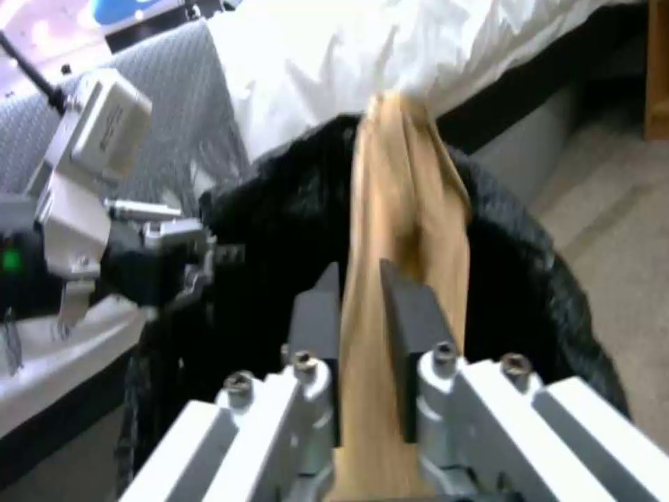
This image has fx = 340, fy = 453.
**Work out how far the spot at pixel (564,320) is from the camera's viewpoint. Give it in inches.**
6.1 in

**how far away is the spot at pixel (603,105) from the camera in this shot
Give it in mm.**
1194 mm

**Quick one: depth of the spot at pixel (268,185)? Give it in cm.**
25.3 cm

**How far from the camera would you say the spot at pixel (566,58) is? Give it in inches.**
33.9 in

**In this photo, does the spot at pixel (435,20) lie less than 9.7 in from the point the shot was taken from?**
no

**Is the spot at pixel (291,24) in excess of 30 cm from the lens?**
yes

